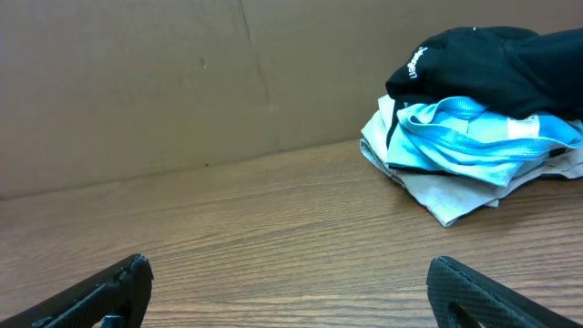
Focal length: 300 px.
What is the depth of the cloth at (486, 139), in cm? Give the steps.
Physical size ≈ 7.5 cm
Opposite edges: (479, 178), (491, 112)
Apparent size = √((491 − 479)² + (178 − 112)²) = 67 px
Depth = focal length × physical size ÷ apparent size = 300 × 7.5 ÷ 67 = 33.6 cm
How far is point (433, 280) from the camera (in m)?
0.092
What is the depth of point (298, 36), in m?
0.525
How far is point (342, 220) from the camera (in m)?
0.399
